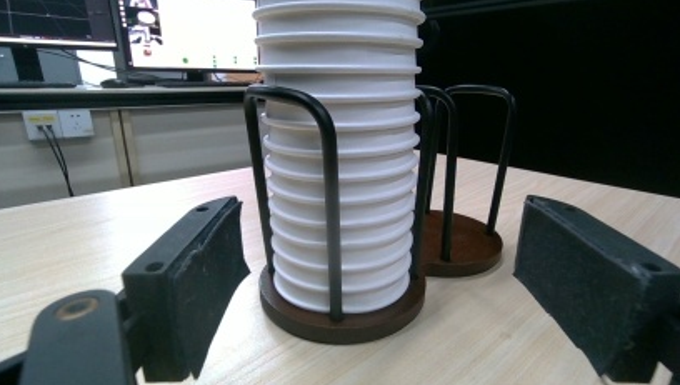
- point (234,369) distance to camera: 17.8 cm
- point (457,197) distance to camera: 43.0 cm
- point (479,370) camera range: 17.7 cm
